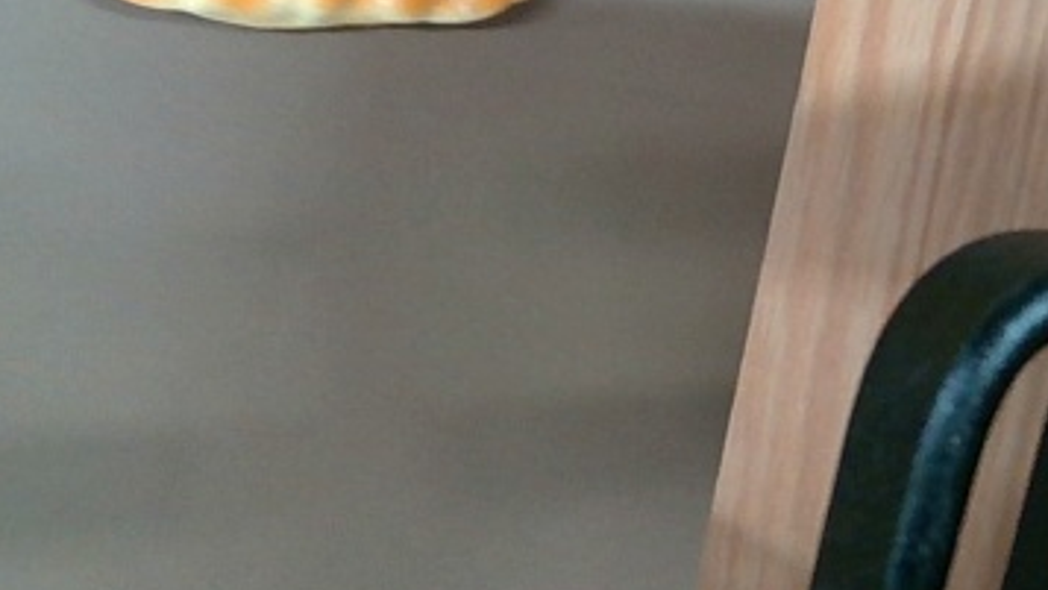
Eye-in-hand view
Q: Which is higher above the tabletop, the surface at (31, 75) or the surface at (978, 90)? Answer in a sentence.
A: The surface at (978, 90) is higher.
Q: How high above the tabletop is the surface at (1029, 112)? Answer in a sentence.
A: It's 217 mm up.
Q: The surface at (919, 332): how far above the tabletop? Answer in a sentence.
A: Its height is 254 mm.
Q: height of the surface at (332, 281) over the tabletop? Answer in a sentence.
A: Its height is 0 mm.
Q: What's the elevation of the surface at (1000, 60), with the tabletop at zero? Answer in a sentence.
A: Its height is 209 mm.
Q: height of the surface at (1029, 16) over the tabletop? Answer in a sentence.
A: Its height is 212 mm.
